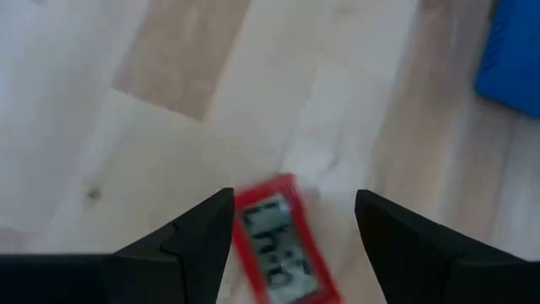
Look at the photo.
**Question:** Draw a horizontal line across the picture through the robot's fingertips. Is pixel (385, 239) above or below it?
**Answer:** below

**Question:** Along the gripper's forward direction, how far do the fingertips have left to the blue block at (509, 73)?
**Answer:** 0.047 meters

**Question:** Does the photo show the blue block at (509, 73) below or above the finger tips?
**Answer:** above

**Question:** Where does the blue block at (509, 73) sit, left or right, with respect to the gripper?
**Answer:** right

